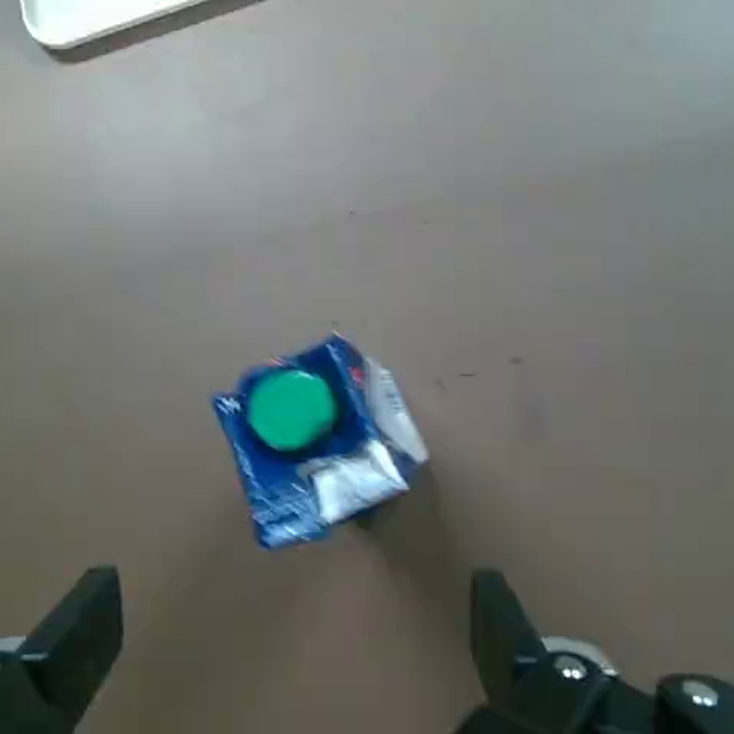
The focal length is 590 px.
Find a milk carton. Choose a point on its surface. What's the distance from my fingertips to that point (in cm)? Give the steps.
Where the fingertips would meet: pixel (301, 577), depth ≈ 15.6 cm
Milk carton: pixel (309, 436), depth ≈ 24.2 cm
Ahead = object depth - fingertip depth = 24.2 - 15.6 = 8.6 cm
Right of the fingertips ≈ -0.1 cm
Down from the fingertips ≈ -2.7 cm
Distance = √(ahead² + right² + down²) = √(8.6² + (-0.1)² + (-2.7)²) = 9.0 cm
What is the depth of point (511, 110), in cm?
44.0
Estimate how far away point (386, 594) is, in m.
0.414
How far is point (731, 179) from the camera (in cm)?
41.3
